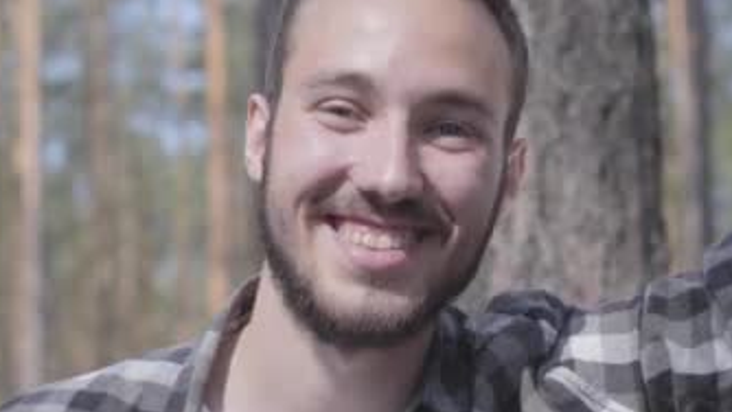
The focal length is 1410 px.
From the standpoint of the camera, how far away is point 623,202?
3.34 m

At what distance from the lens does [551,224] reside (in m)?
3.29

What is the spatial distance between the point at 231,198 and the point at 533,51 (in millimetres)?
15817

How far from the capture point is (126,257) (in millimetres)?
28418

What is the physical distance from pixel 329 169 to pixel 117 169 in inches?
1019

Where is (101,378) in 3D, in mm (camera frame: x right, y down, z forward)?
(-340, 222, 1844)

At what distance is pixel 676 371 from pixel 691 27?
1233 centimetres

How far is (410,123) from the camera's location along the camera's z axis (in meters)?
1.68

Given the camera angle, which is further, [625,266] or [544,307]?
[625,266]

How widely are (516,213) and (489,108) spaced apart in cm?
158

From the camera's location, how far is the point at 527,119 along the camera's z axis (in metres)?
3.37

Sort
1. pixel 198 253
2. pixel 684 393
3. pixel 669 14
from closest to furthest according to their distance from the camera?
pixel 684 393
pixel 669 14
pixel 198 253

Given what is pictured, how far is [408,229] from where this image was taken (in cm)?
167

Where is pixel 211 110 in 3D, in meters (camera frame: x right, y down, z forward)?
(-1.97, -1.22, 18.32)

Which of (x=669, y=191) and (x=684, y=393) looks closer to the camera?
(x=684, y=393)

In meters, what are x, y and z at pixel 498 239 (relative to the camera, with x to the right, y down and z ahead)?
(0.31, 0.08, 3.27)

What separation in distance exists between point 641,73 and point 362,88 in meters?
1.86

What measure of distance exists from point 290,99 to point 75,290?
28.4 m

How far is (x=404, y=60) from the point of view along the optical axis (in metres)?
1.70

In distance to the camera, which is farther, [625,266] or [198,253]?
[198,253]

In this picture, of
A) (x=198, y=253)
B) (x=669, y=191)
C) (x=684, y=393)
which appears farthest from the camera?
(x=198, y=253)

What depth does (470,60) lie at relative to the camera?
1.73 metres

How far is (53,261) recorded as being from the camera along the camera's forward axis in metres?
32.0
